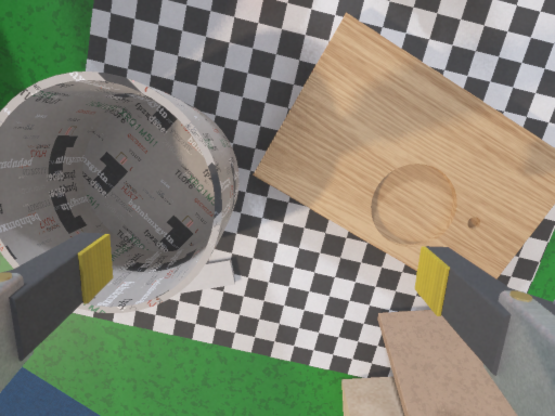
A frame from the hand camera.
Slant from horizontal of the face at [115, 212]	0 deg
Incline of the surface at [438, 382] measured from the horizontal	64 deg
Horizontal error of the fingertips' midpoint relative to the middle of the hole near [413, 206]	8 cm
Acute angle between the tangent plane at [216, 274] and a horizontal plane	0 deg
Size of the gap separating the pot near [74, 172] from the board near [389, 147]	1 cm
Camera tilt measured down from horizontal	78 deg
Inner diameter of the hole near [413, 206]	5 cm
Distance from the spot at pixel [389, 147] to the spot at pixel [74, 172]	18 cm
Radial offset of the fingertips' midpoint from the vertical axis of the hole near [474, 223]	12 cm
